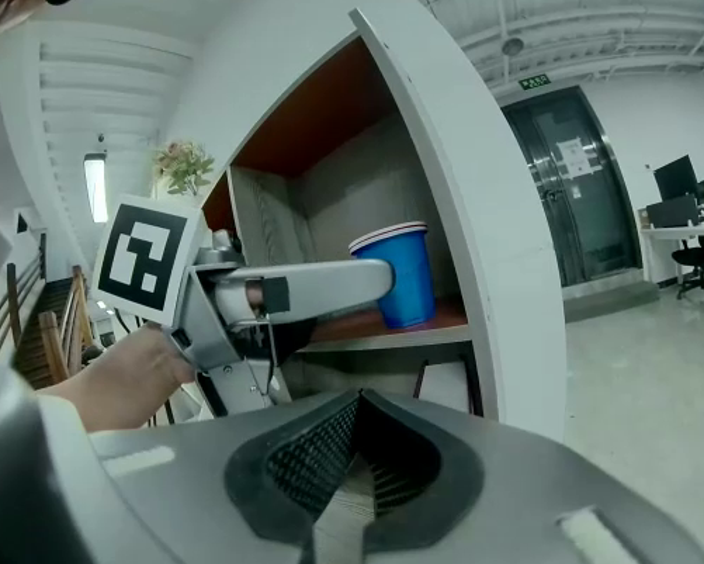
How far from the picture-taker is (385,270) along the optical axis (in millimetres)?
139

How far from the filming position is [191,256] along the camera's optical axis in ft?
0.338

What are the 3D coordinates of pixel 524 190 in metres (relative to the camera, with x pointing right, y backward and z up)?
(0.193, -0.188, 0.106)

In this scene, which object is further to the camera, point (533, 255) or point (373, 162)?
point (373, 162)

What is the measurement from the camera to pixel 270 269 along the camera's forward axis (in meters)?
0.120

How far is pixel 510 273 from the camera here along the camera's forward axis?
0.210m

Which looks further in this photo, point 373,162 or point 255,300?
point 373,162

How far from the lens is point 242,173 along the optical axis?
29.3 cm

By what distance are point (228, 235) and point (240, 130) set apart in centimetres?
53.0

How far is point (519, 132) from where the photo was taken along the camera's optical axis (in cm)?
180.9

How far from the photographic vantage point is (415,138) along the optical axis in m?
0.129

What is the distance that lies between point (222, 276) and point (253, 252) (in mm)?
190

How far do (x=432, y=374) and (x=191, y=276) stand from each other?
210mm

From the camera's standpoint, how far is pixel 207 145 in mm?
587

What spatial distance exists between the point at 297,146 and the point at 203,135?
0.689m

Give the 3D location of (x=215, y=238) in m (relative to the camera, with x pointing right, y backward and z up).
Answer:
(-0.106, -0.150, 0.034)

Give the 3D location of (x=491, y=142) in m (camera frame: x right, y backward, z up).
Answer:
(0.163, -0.198, 0.168)

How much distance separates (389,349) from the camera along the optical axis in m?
0.326

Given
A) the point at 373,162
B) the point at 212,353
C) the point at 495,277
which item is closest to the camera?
the point at 212,353

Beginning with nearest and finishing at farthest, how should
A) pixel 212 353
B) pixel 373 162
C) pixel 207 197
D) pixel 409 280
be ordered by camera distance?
pixel 212 353
pixel 409 280
pixel 373 162
pixel 207 197

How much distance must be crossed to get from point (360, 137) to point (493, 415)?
382mm

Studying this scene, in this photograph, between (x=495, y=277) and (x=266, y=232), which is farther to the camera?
(x=266, y=232)

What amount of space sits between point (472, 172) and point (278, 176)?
31.1 centimetres
